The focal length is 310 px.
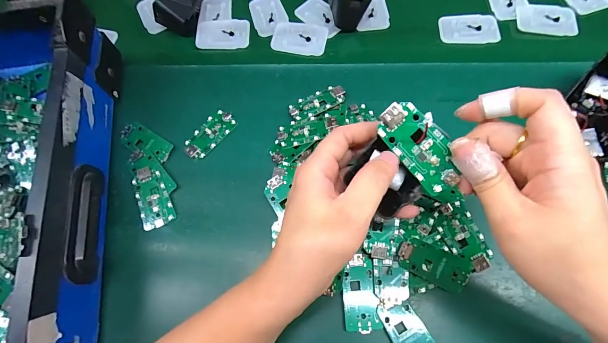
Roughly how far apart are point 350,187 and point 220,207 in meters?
0.17

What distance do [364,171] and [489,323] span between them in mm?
194

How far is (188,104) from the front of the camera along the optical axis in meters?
0.37

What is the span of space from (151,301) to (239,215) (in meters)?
0.11

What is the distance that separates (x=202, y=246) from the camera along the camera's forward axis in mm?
301

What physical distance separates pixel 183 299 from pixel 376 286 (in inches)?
7.01

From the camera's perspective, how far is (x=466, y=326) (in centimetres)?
26.4

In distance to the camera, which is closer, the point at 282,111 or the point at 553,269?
the point at 553,269

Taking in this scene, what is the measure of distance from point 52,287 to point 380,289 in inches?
10.24

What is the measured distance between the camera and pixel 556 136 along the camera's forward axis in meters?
0.16

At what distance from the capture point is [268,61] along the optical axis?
1.274 ft

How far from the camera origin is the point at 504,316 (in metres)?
0.26

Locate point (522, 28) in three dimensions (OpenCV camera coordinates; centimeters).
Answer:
(26.4, -17.3, 37.4)

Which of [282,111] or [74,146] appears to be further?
[282,111]

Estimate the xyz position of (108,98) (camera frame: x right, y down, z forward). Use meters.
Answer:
(-0.220, -0.082, 0.347)

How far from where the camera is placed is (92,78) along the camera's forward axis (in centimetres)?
32.4

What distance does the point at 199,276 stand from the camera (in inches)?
11.61

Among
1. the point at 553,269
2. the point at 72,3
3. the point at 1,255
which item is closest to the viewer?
the point at 553,269

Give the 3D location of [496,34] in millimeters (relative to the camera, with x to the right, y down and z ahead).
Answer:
(234, -167, 378)

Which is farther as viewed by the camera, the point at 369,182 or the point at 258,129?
the point at 258,129

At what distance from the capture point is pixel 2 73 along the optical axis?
36.5 centimetres

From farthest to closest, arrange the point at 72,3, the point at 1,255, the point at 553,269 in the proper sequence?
the point at 72,3 > the point at 1,255 > the point at 553,269

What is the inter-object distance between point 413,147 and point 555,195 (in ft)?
0.25
